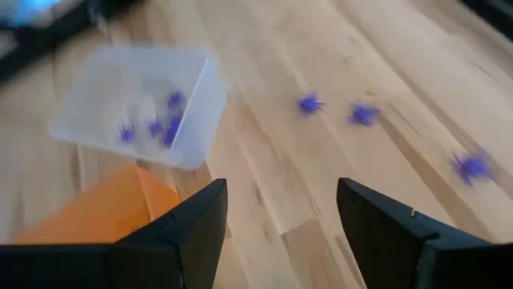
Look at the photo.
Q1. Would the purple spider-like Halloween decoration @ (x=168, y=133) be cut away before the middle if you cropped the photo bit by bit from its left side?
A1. Yes

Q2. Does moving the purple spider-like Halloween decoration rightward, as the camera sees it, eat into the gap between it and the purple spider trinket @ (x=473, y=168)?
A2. Yes

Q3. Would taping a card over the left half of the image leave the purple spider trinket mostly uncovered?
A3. Yes

